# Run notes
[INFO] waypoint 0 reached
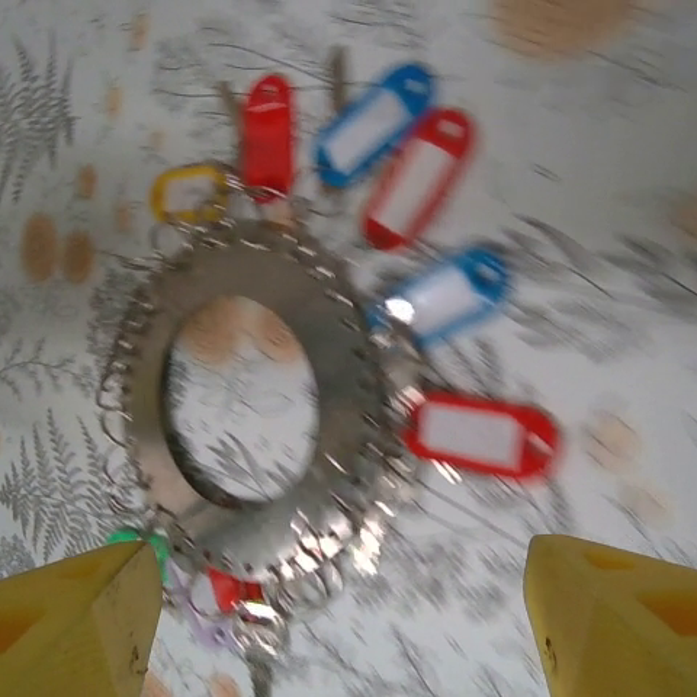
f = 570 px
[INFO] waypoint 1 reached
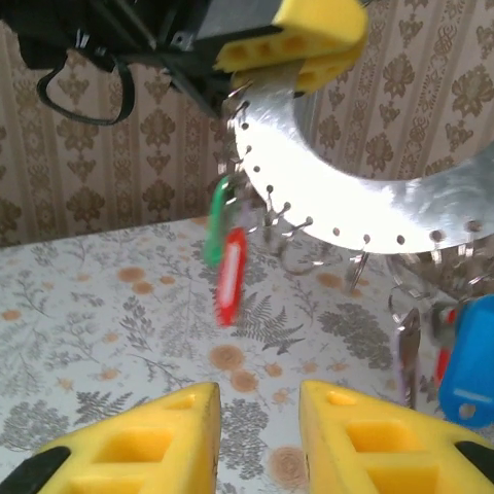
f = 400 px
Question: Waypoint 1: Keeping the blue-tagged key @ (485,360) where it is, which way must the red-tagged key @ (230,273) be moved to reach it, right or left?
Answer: Right

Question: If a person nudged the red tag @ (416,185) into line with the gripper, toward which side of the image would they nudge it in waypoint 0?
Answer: Left

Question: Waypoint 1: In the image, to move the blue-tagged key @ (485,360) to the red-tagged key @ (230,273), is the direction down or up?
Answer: Up

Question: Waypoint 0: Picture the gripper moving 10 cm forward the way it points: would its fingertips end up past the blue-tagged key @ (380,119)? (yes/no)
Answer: No

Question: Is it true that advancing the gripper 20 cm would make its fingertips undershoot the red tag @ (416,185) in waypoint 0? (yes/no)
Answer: No

